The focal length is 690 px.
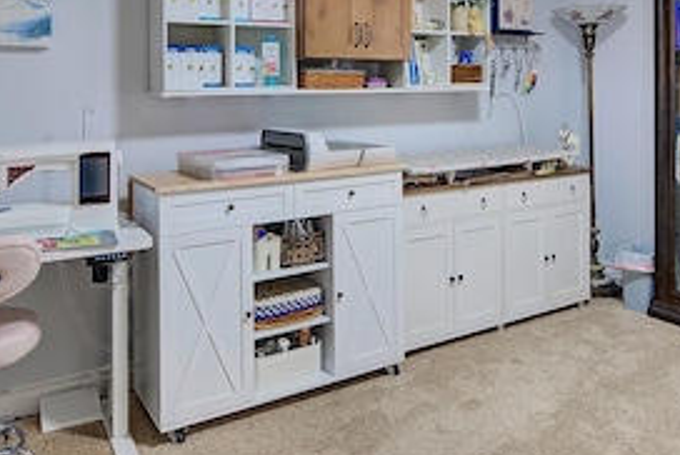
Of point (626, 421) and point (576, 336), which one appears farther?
point (576, 336)

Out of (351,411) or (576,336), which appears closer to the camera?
(351,411)

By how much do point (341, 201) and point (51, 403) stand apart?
1.38 metres

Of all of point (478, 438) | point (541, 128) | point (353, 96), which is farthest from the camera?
point (541, 128)

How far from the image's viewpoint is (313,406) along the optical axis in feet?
9.59

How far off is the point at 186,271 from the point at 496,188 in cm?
166

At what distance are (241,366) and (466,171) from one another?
151 cm

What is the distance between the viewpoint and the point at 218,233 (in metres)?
2.66

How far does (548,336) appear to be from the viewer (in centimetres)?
357

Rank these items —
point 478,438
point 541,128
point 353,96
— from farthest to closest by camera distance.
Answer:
point 541,128 → point 353,96 → point 478,438

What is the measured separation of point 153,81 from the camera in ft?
9.28

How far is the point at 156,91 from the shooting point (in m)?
2.81

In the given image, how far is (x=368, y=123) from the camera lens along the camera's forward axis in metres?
3.60

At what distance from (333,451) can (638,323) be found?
1986mm

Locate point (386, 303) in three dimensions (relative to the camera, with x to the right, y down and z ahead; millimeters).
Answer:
(212, 313, 3101)

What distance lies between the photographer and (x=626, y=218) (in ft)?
13.8

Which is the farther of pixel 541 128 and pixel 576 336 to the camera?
pixel 541 128

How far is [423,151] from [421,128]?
0.13 m

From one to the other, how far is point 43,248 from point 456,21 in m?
2.31

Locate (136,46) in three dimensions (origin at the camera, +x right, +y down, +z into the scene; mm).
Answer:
(-855, -778, 2867)

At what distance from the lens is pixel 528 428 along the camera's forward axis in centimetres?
268

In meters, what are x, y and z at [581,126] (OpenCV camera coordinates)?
(1.56, -0.67, 4.30)

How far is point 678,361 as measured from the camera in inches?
127
